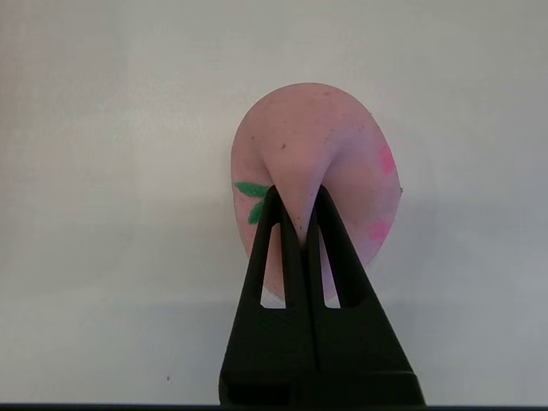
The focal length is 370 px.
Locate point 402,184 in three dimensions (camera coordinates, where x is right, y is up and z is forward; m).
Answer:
(0.056, 0.009, 0.164)

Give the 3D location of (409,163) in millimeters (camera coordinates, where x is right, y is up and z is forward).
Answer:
(59, 18, 164)

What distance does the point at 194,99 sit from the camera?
156 millimetres

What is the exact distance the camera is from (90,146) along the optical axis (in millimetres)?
153

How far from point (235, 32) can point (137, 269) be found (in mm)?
110

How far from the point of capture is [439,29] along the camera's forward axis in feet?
0.540

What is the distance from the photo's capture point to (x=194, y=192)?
15.7 centimetres

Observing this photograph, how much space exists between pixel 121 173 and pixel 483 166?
158 millimetres

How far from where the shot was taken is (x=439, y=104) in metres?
0.165

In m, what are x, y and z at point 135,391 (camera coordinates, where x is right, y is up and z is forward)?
(-0.060, -0.081, 0.156)

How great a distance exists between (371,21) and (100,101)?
0.122m

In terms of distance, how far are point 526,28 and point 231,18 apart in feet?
0.429

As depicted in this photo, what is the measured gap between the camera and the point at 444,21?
16.5 cm

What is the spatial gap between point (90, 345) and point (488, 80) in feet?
0.686

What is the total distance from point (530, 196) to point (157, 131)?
167 mm

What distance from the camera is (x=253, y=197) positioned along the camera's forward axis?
0.141 metres

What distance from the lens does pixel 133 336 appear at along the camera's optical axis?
0.156 meters

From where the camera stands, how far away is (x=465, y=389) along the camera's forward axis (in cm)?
16.7
